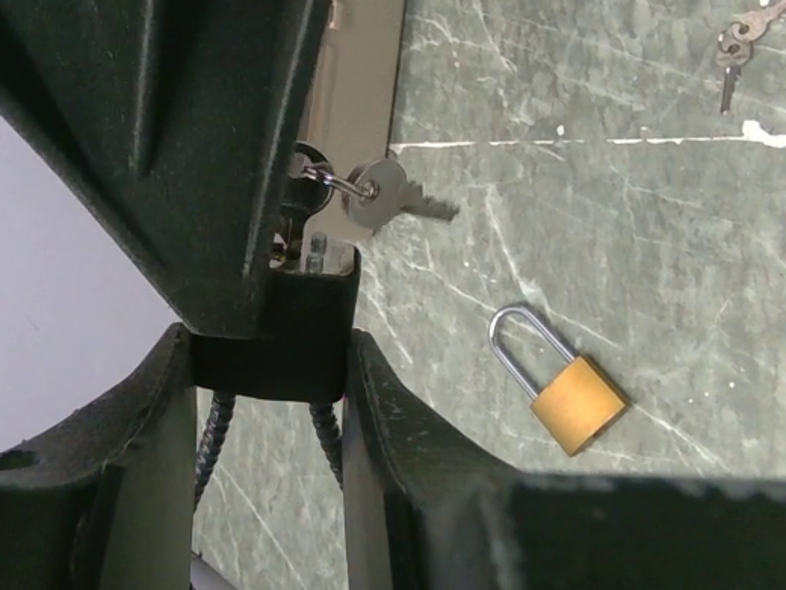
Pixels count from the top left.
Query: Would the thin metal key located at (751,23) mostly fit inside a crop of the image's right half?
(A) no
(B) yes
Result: (B) yes
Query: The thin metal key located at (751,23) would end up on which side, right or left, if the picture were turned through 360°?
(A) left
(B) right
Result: (B) right
